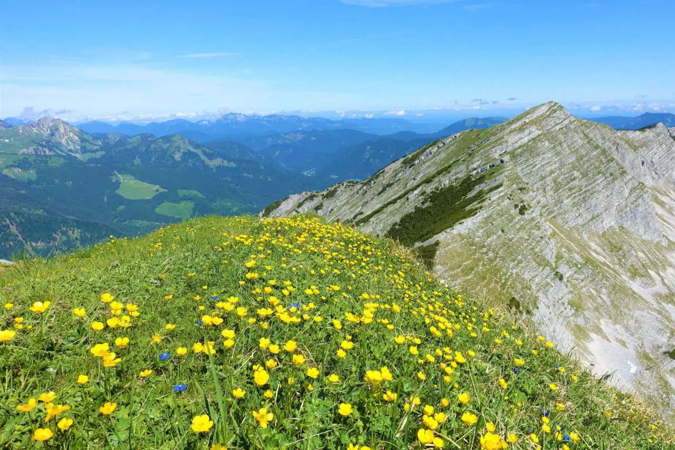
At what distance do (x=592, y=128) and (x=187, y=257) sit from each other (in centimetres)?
7100

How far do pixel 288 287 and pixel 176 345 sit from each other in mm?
2404

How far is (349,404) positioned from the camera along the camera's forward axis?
360cm

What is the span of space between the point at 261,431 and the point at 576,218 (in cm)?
5757

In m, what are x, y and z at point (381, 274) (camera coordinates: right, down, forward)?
(1.33, 1.50, 10.09)

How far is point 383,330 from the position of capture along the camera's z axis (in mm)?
6016

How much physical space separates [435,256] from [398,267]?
77.1 ft

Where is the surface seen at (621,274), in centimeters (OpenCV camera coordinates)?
(3898, 673, 4525)

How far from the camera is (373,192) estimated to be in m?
70.1

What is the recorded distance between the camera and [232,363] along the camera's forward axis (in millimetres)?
4426

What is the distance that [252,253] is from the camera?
8922mm

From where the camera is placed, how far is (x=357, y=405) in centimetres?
394

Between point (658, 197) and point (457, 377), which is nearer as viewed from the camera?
point (457, 377)

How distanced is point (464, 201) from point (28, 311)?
44258mm

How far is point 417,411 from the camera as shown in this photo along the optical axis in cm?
400

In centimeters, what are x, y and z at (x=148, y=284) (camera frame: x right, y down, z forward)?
(-394, 125, 689)

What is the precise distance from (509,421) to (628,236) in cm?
6707

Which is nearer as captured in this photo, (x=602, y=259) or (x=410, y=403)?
(x=410, y=403)

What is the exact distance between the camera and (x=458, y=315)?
354 inches

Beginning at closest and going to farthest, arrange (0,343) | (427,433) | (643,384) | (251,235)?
(427,433) < (0,343) < (251,235) < (643,384)

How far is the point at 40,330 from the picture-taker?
4.41m

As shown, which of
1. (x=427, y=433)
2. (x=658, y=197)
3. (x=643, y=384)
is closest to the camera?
(x=427, y=433)

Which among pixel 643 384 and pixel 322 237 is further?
pixel 643 384
